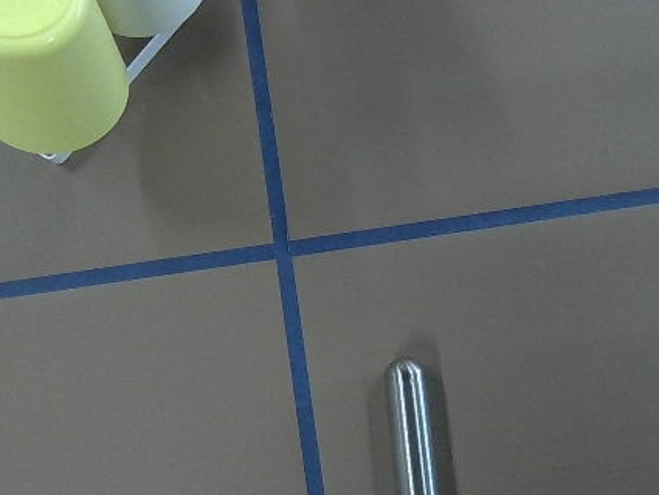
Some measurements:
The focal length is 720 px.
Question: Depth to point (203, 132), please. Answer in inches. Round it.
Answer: 18 inches

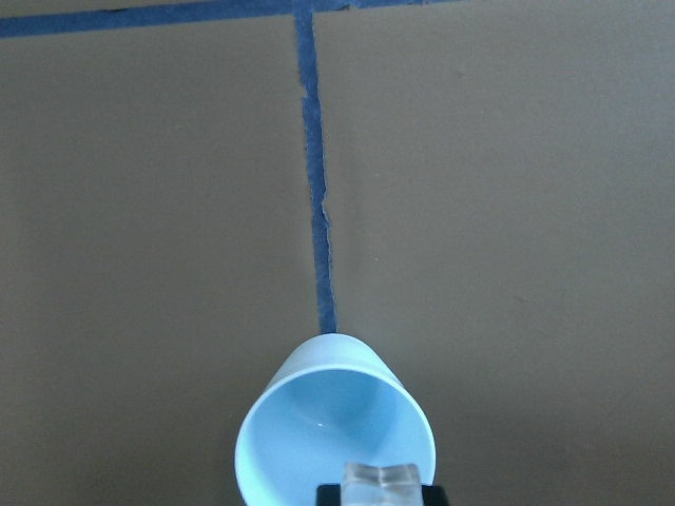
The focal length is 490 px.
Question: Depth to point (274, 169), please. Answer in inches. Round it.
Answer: 10 inches

